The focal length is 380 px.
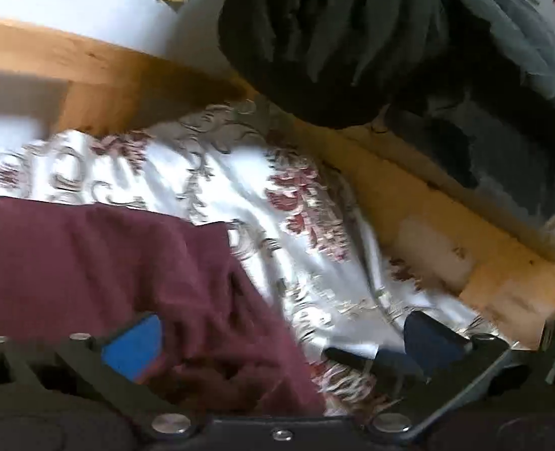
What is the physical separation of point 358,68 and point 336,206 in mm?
234

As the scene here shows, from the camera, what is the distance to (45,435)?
0.161 ft

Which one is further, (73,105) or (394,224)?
(394,224)

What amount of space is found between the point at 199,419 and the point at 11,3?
1.634ft

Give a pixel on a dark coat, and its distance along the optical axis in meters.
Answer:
[354,3], 0.318 meters

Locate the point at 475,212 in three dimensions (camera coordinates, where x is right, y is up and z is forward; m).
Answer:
(0.293, 0.019, 0.507)

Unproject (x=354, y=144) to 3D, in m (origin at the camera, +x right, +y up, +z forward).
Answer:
(0.124, 0.131, 0.597)

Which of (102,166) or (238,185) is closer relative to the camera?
(102,166)

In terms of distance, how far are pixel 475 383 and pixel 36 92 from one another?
1.639 feet

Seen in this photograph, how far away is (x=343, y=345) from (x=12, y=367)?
331mm

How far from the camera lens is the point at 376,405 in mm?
334

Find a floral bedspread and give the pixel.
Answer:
(188,179)

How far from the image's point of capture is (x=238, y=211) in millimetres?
427

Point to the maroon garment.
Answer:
(102, 260)

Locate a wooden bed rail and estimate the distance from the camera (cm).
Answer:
[26, 43], 30.9 cm

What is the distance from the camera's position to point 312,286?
0.41 m

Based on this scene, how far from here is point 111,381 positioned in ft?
0.24

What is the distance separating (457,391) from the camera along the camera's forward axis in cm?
6.7

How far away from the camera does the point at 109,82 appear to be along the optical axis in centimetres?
42.9

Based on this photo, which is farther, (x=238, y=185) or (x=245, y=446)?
(x=238, y=185)

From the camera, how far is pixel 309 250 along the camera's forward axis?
1.482 feet
